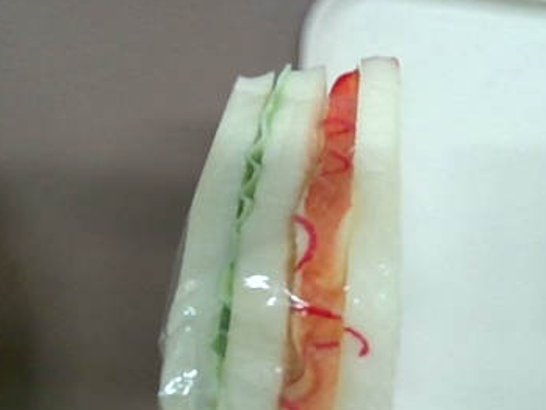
3D dist the point at (36, 68) to the point at (44, 316) - 13.2 cm
direct distance the point at (540, 38)–the point at (346, 373) - 23.3 cm
sandwich (x, y) - (282, 334)
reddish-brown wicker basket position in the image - No reddish-brown wicker basket visible
